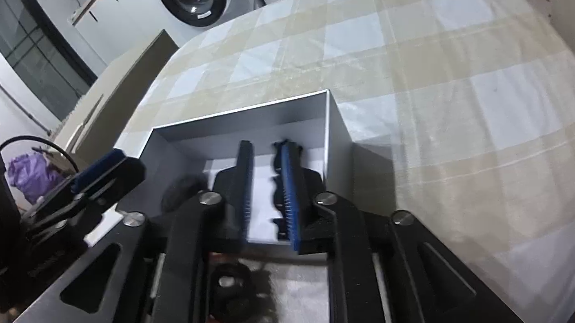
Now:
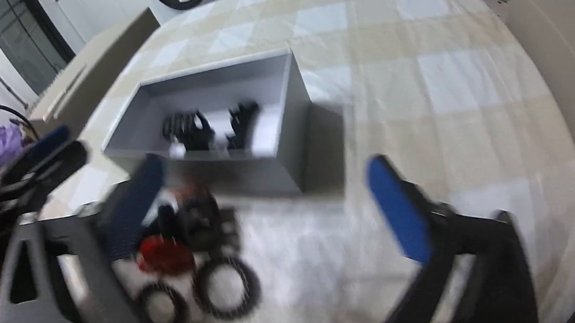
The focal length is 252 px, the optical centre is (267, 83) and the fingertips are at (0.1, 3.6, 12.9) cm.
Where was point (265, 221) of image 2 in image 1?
[305, 288]
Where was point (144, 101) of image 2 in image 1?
[161, 145]
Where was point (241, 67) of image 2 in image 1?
[272, 107]
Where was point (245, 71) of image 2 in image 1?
[276, 112]
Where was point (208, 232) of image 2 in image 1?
[241, 303]
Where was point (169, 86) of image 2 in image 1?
[189, 130]
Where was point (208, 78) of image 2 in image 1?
[234, 121]
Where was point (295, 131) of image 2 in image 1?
[340, 184]
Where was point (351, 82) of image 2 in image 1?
[398, 114]
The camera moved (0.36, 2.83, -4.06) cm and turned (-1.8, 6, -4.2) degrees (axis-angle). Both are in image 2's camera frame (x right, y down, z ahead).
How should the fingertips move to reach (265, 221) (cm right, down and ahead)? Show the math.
Match in image 1: (305, 288)
Lens distortion: too large to triangulate
Estimated depth ≈ 17.0 cm
Right of the camera ≈ -0.1 cm
Down from the camera ≈ 10.4 cm
From the fingertips = (right, down, depth) − fingertips = (-0.1, 10.4, 17.0) − (0.1, 3.6, 12.9) = (-0.2, 6.8, 4.1) cm
Would the fingertips close on that exact spot? no
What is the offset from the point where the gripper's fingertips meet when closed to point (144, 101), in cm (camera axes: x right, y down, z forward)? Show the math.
Match in image 1: (161, 145)
Lens distortion: too large to triangulate
Estimated depth ≈ 26.7 cm
Right of the camera ≈ -14.3 cm
Down from the camera ≈ 2.0 cm
From the fingertips = (right, down, depth) − fingertips = (-14.3, 2.0, 26.7) − (0.1, 3.6, 12.9) = (-14.4, -1.6, 13.8) cm
Would the fingertips close on that exact spot? no
